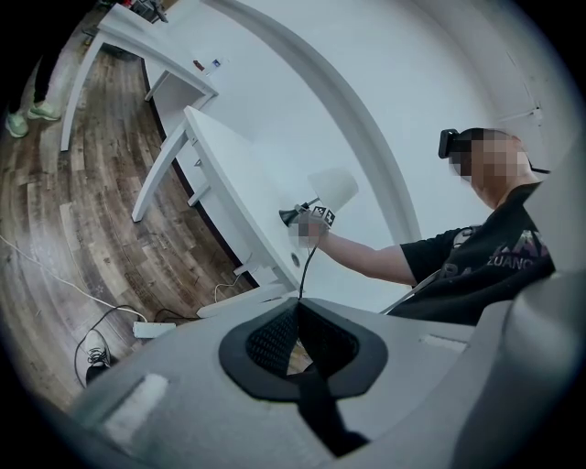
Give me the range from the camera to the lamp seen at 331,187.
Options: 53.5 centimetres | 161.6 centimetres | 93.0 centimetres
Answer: 53.5 centimetres
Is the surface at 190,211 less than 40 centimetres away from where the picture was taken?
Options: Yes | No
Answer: No
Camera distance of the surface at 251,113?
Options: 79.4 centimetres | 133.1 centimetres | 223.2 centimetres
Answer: 79.4 centimetres
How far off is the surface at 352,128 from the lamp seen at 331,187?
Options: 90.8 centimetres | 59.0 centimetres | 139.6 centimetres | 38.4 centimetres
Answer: 59.0 centimetres
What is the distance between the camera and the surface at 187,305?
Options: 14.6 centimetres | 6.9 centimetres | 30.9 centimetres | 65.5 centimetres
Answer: 65.5 centimetres
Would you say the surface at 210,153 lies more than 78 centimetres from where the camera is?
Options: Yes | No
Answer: No
